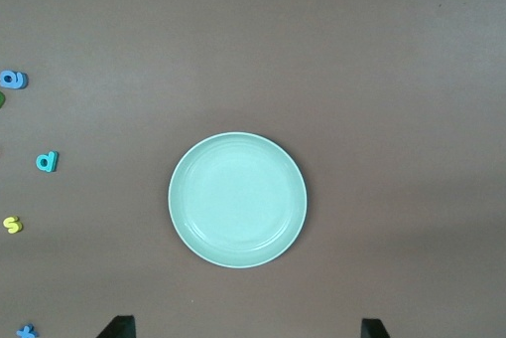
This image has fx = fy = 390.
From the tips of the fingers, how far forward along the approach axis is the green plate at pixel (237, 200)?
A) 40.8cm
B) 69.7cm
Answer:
A
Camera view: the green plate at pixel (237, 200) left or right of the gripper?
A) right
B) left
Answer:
B
